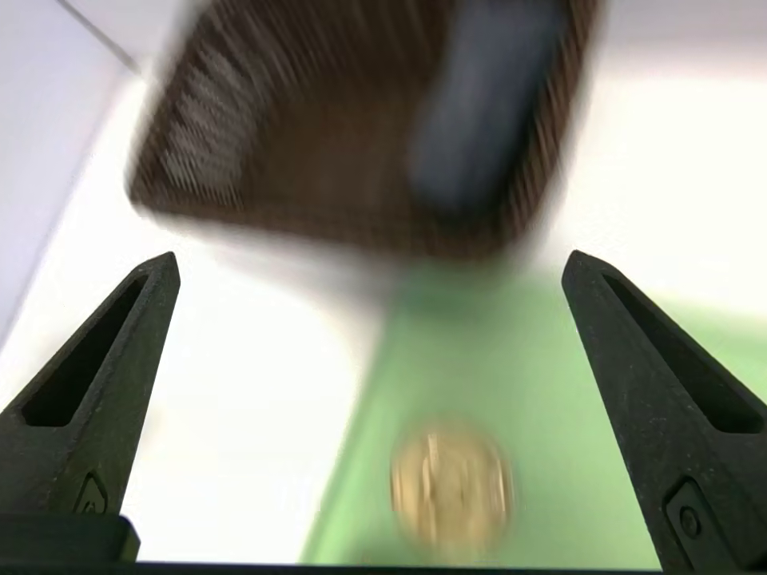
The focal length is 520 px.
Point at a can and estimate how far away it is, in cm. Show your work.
Pixel: (451, 487)
Edges: (390, 492), (511, 492)
Apparent size = 511 - 390 = 121 px
Real size ≈ 6.4 cm
Depth = focal length × real size / apparent size = 520 × 6.4 / 121 = 27.5 cm
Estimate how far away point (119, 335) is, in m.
0.090
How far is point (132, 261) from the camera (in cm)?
50.1
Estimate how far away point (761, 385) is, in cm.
25.2
